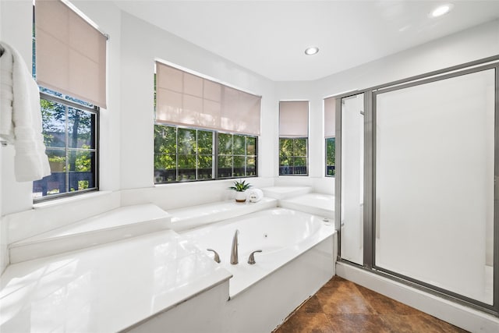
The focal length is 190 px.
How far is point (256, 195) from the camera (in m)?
2.74
